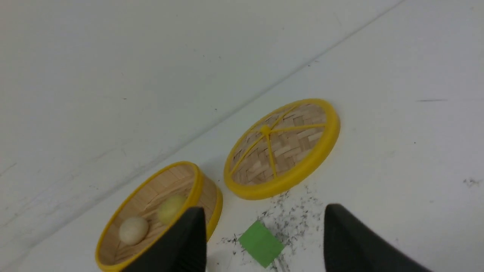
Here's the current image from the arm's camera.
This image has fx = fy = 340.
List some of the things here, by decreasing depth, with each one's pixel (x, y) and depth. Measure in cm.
round wooden steamer basket: [185, 178]; 65.4 cm
light green bun: [166, 211]; 54.7 cm
woven bamboo steamer lid: [287, 144]; 52.6 cm
green block: [257, 240]; 40.3 cm

